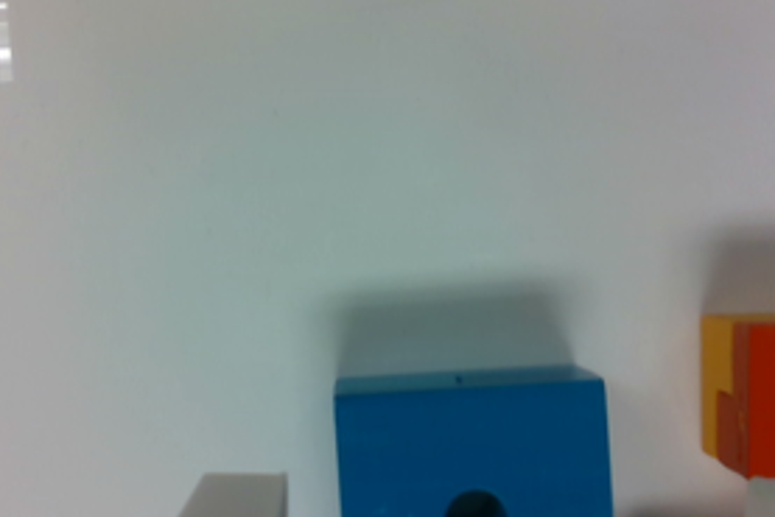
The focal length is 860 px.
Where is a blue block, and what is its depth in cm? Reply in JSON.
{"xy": [518, 434], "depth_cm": 22.0}
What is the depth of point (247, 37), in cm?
24.7
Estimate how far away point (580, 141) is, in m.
0.246
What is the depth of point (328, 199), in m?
0.248
